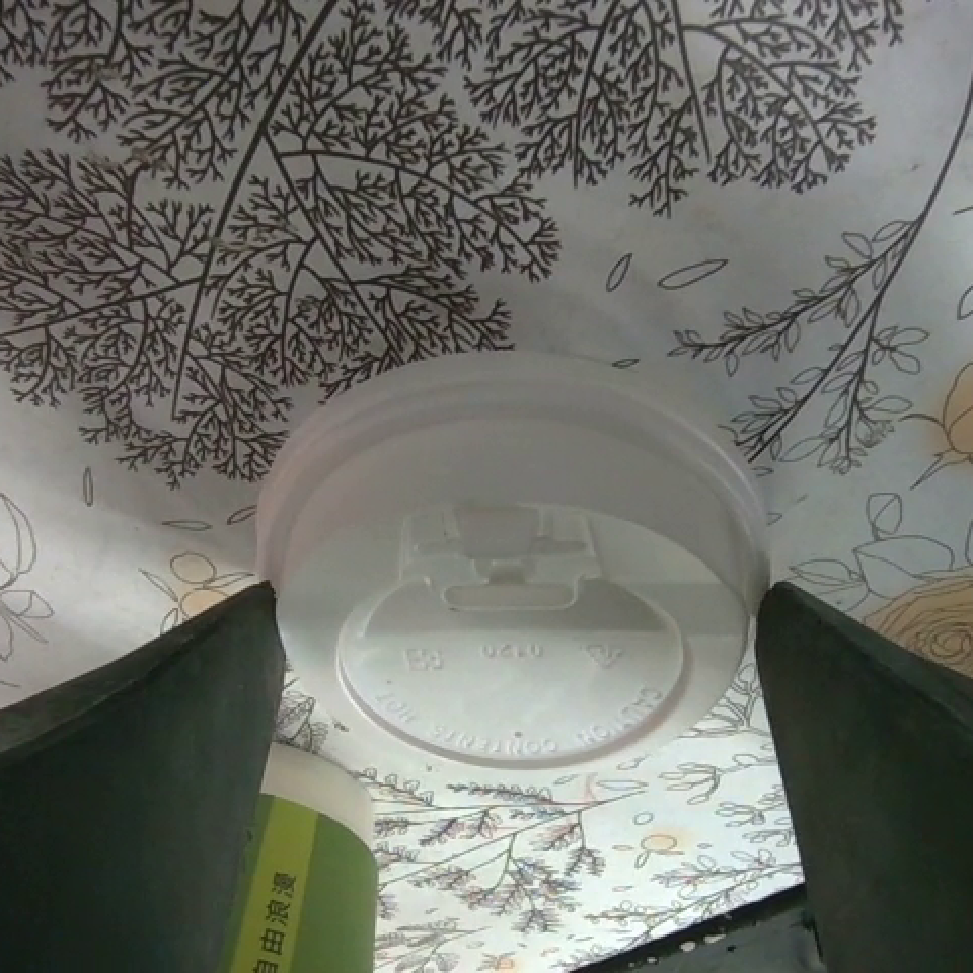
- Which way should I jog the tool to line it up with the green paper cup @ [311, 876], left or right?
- left
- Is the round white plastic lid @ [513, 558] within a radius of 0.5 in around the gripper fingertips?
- no
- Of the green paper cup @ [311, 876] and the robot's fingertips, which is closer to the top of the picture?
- the robot's fingertips
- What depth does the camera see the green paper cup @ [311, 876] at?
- 7.2 in
